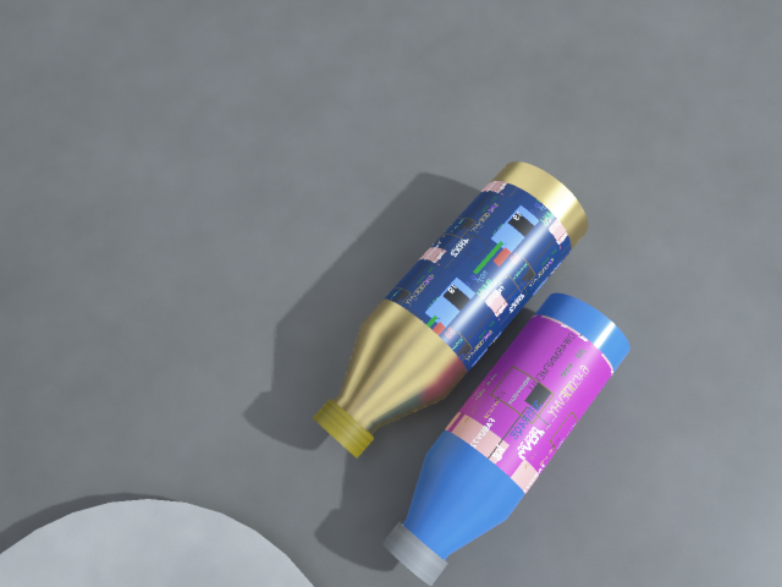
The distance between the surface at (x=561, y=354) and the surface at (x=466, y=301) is 2 in.
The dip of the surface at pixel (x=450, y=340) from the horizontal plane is 31 degrees.
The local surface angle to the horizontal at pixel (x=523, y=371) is 27 degrees.
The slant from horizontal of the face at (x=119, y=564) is 14 degrees.
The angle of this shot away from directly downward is 18 degrees.
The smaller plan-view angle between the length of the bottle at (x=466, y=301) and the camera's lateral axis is 49 degrees.
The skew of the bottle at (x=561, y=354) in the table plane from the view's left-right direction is 51 degrees.
